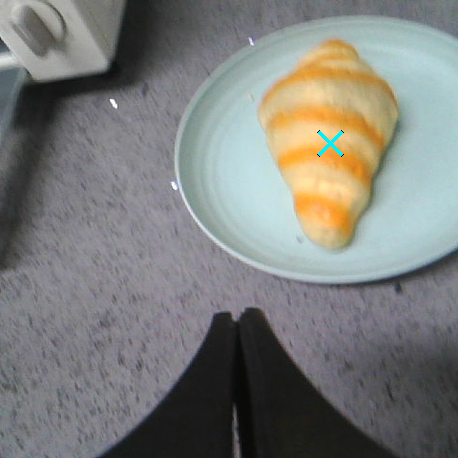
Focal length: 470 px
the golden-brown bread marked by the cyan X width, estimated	78 mm
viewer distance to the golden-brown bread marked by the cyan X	261 mm
